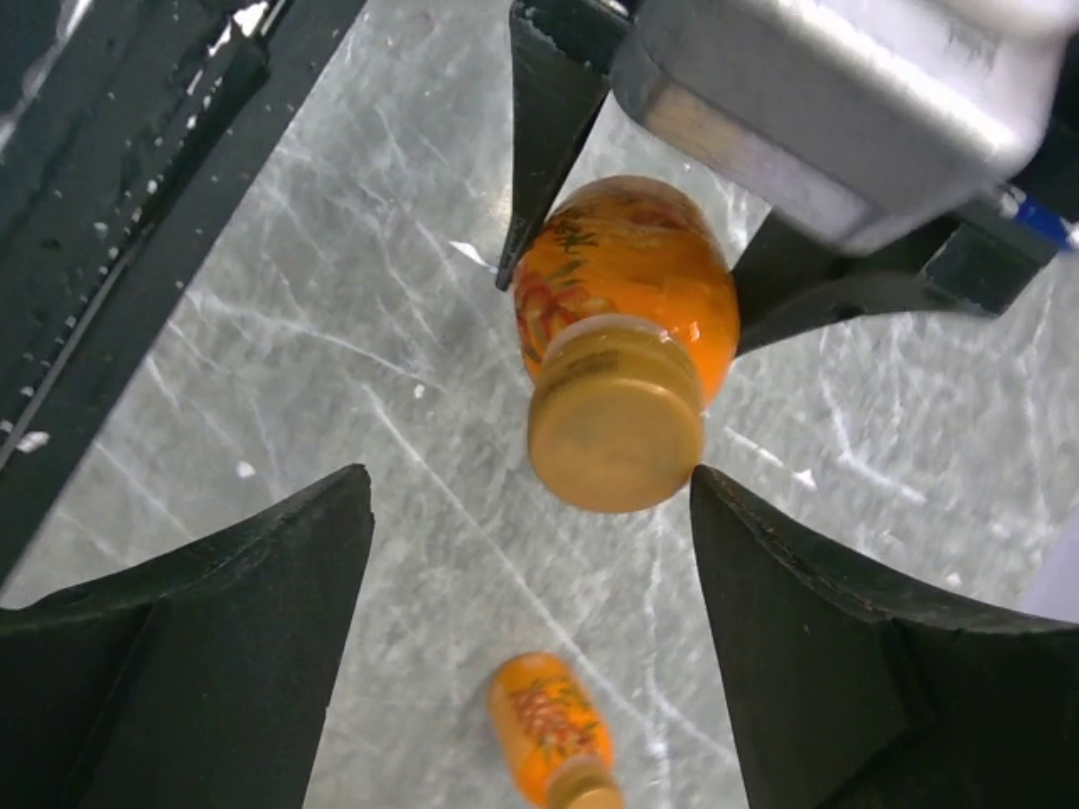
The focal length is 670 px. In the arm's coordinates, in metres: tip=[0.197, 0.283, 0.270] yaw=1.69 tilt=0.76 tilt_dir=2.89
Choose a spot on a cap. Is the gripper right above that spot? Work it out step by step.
Cap: at (616, 430)
Spot straight below the gripper: (528, 482)
Error right in the picture ~ 0.017 m
Error up in the picture ~ 0.013 m
Picture right, in the arm's axes = (cos(yaw), sin(yaw)) = (cos(1.69), sin(1.69)) = (-0.119, 0.993)
Picture up, in the arm's axes = (-sin(yaw), cos(yaw)) = (-0.993, -0.119)
Move = error right * picture right + error up * picture up = 0.017 * (-0.119, 0.993) + 0.013 * (-0.993, -0.119) = (-0.015, 0.015) m
Goal = tip + move = (0.197, 0.283) + (-0.015, 0.015) = (0.182, 0.298) m
Length of the move = sqrt((-0.015)**2 + 0.015**2) = 0.021 m
Lined up (within 0.02 m)? 0.021 >= 0.02, so no
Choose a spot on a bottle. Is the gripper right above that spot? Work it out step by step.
Bottle: at (624, 287)
Spot straight below the gripper: (528, 482)
Error right in the picture ~ 0.030 m
Error up in the picture ~ 0.043 m
Picture right, in the arm's axes = (cos(yaw), sin(yaw)) = (cos(1.69), sin(1.69)) = (-0.119, 0.993)
Picture up, in the arm's axes = (-sin(yaw), cos(yaw)) = (-0.993, -0.119)
Move = error right * picture right + error up * picture up = 0.030 * (-0.119, 0.993) + 0.043 * (-0.993, -0.119) = (-0.046, 0.025) m
Goal = tip + move = (0.197, 0.283) + (-0.046, 0.025) = (0.151, 0.308) m
Length of the move = sqrt((-0.046)**2 + 0.025**2) = 0.052 m
Lined up (within 0.02 m)? 0.052 >= 0.02, so no
